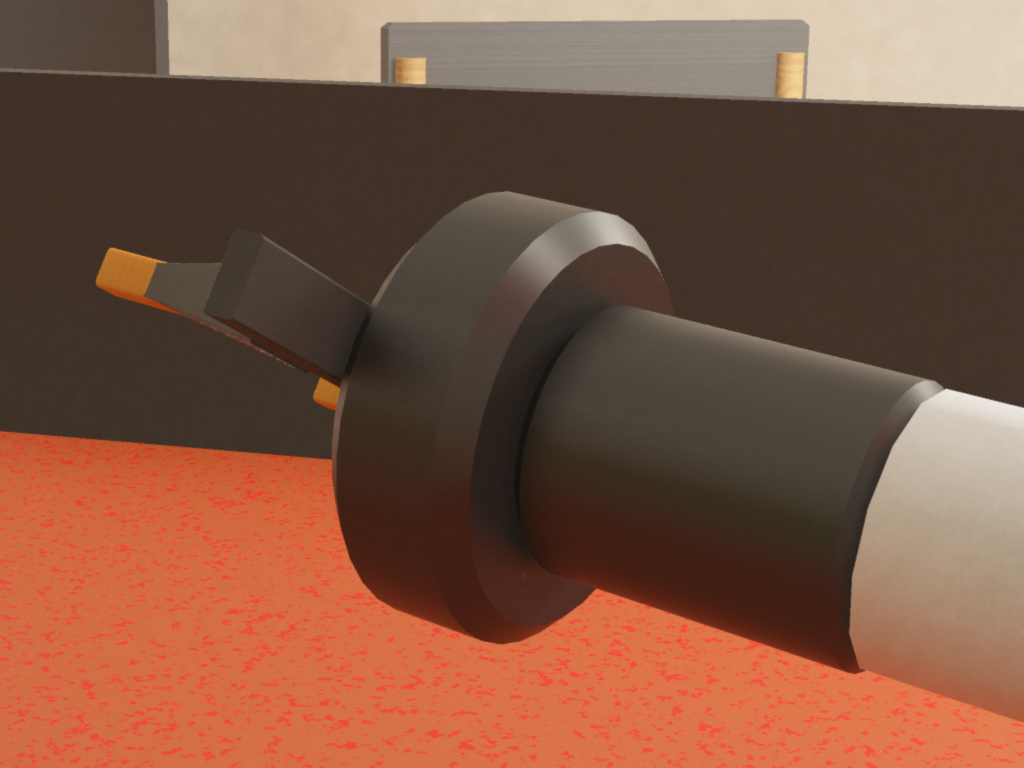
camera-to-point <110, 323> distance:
112.1 cm
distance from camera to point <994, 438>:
28.4 cm
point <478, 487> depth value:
30.9 cm
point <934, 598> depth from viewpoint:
27.9 cm
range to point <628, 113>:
101.9 cm
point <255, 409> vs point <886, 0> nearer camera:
Point <255, 409>
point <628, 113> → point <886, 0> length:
226.6 cm
